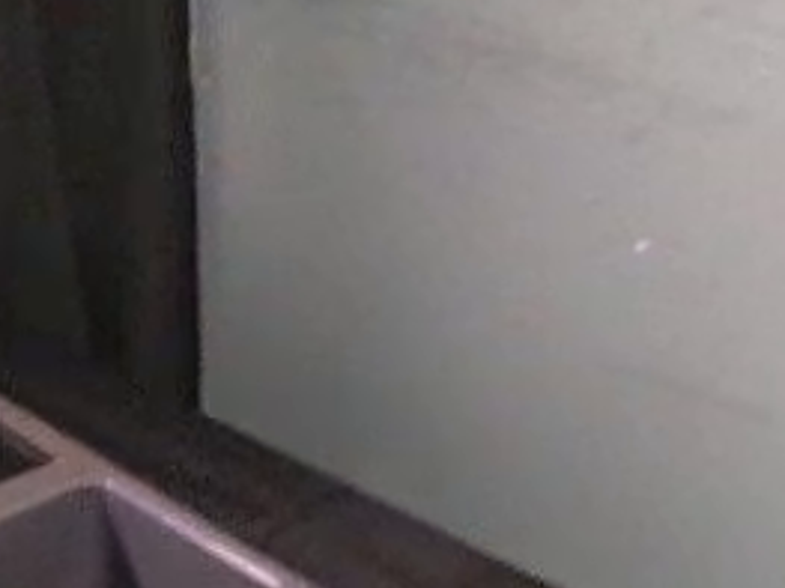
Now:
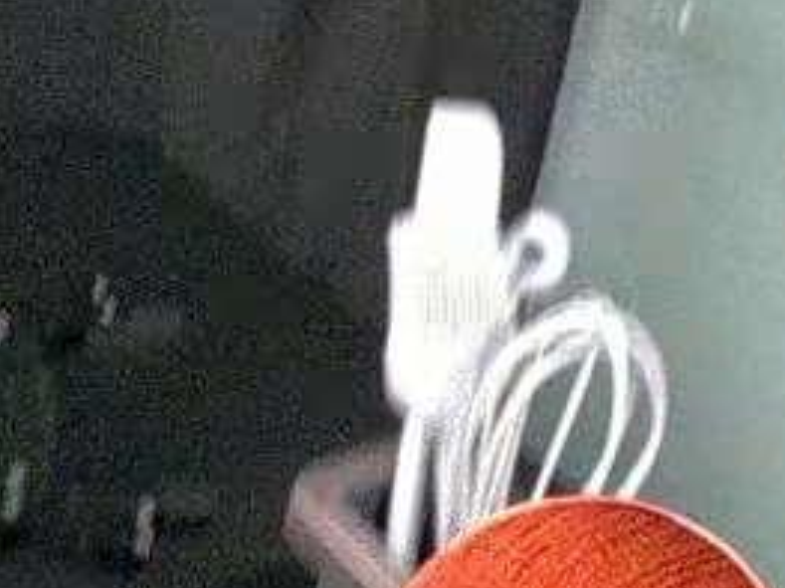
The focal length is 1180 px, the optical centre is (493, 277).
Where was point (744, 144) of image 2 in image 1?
[366, 69]
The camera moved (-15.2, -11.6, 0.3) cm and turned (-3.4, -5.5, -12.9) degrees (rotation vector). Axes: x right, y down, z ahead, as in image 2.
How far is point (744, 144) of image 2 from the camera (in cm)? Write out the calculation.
In image 1: (366, 69)
Lens distortion: small
Corrected for the turn = (366, 69) rotated by (3.4, 5.5, 12.9) degrees = (536, -13)
Disparity in x = 536 − 744 = -208 px
Pixels from centre = 536 − 493 = 43 px
Depth = (focal length × move right − pixels from centre × move ahead) / disparity = (1180 × (-15.2) − 43 × 0.3) / (-208) = (-17936 − 12.9) / (-208) = -17948.9 / (-208) = 86.3 cm
